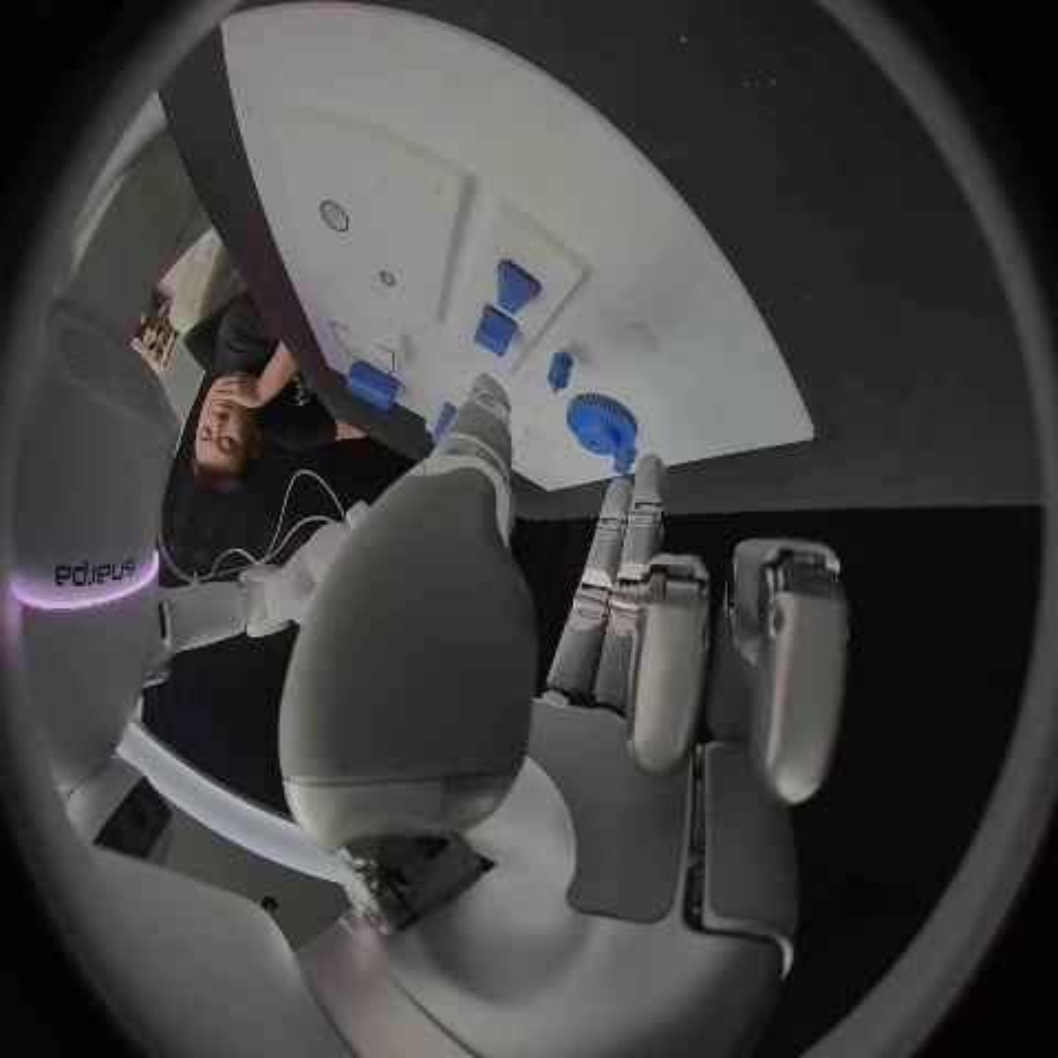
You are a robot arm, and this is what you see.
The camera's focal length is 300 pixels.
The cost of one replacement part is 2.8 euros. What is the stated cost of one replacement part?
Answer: The stated cost of one replacement part is 2.8 euros.
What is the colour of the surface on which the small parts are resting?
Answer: White or light grey
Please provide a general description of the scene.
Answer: A robotic hand with grey, jointed fingers reaches towards a pale tabletop holding several blue parts, including a round, ridged one. Part of a white robot body with a glowing purple band is visible on the left. A person in a dark shirt appears upside down in the background with a hand near the face.
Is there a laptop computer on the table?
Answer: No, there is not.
Give me the width of the object @ column 598, row 422, please. (in centimetres) Use a full sentence.
Answer: A gripper closing on the object @ column 598, row 422 needs an opening of about 4.2 cm.
